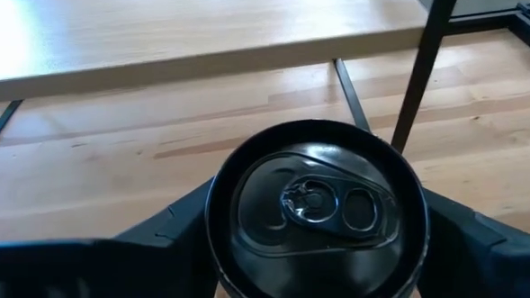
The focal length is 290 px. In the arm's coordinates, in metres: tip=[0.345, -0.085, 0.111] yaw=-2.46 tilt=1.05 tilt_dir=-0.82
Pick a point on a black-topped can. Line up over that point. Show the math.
Black-topped can: at (316, 202)
Spot straight below the gripper: (317, 186)
Gap right in the image ≈ 0.000 m
Gap up in the image ≈ -0.018 m
Image right, in the arm's axes = (cos(yaw), sin(yaw)) = (cos(-2.46), sin(-2.46)) = (-0.777, -0.630)
Image up, in the arm's axes = (-sin(yaw), cos(yaw)) = (0.630, -0.777)
Move = gap right · image right + gap up · image up = 0.000 · (-0.777, -0.630) + (-0.018) · (0.630, -0.777) = (-0.011, 0.014) m
Target = tip + move = (0.345, -0.085) + (-0.011, 0.014) = (0.334, -0.071) m
Distance to move = √((-0.011)² + 0.014²) = 0.018 m
Lined up before the move (within 0.02 m)? 0.018 < 0.02, so yes
